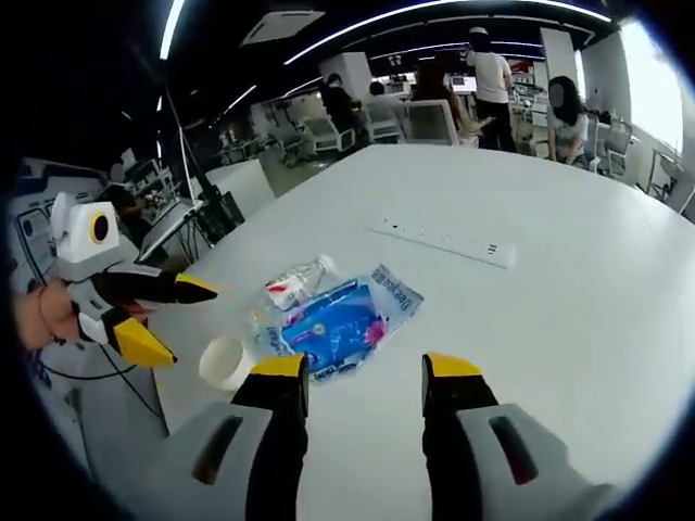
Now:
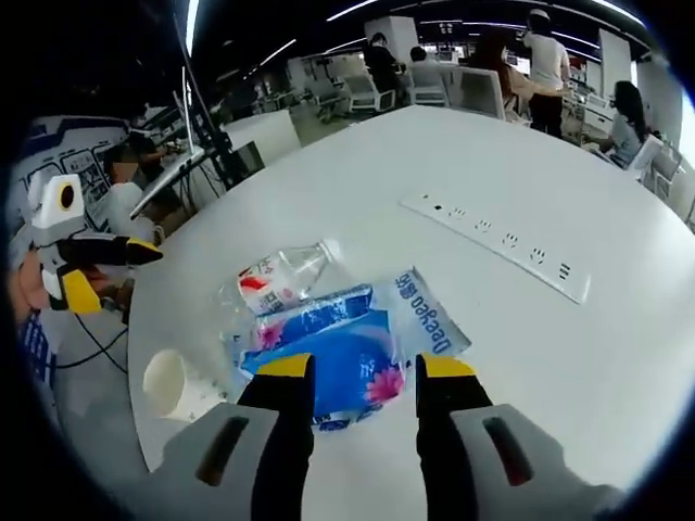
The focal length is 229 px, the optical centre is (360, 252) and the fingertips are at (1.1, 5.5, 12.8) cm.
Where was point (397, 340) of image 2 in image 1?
[378, 305]
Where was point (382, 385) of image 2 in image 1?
[373, 333]
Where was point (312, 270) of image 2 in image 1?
[315, 278]
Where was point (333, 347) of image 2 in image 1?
[339, 314]
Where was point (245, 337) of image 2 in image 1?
[277, 325]
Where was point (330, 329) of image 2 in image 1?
[335, 303]
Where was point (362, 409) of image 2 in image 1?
[363, 350]
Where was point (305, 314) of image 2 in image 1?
[315, 302]
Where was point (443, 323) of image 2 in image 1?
[405, 291]
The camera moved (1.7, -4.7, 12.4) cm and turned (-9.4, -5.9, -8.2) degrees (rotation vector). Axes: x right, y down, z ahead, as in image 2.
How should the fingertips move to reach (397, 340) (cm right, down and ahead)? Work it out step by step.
In image 1: (378, 305)
Lens distortion: small
Without the rotation = (378, 305) rotated by (9.4, 5.9, 8.2) degrees = (396, 271)
Parallax in y = 271 − 340 = -69 px
Pixels from centre = 271 − 252 = 19 px
Depth = (focal length × move down − pixels from centre × move ahead) ÷ parallax = (229 × (-4.7) − 19 × 12.4) ÷ (-69) = (-1076.3 − 235.6) ÷ (-69) = -1311.9 ÷ (-69) = 19.0 cm
Right of the camera ≈ 3.3 cm
Down from the camera ≈ 7.8 cm
Offset = (right, down, depth) − fingertips = (3.3, 7.8, 19.0) − (1.1, 5.5, 12.8) = (2.2, 2.3, 6.2) cm
Between the fingers? no
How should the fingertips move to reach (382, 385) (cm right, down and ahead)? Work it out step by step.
In image 1: (373, 333)
Lens distortion: too large to triangulate
Depth by eye ≈ 15.5 cm
Right of the camera ≈ 1.7 cm
Down from the camera ≈ 10.3 cm
Offset = (right, down, depth) − fingertips = (1.7, 10.3, 15.5) − (1.1, 5.5, 12.8) = (0.6, 4.8, 2.7) cm
Between the fingers? no
